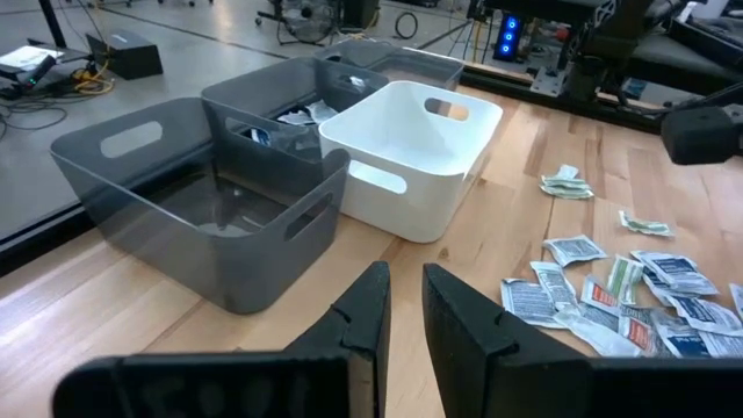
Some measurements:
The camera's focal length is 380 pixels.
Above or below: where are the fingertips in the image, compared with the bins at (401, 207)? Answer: Below.
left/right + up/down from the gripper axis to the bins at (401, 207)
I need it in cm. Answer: Right 1.3 centimeters; down 5.8 centimeters.
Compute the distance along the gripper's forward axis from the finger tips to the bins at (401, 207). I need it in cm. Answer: 23.0 centimeters.
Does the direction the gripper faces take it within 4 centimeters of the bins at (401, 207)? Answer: Nope.
